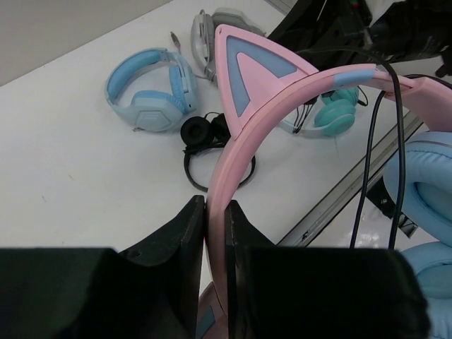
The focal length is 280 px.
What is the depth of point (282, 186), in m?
0.59
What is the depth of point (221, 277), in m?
0.12
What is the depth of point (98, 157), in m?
0.59
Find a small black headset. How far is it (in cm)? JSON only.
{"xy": [201, 135], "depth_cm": 57.2}
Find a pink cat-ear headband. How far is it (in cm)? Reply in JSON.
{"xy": [265, 80], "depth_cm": 12.9}
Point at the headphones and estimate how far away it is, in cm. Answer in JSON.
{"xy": [154, 111], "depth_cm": 54.6}
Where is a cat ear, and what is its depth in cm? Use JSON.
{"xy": [256, 67], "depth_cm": 12.9}
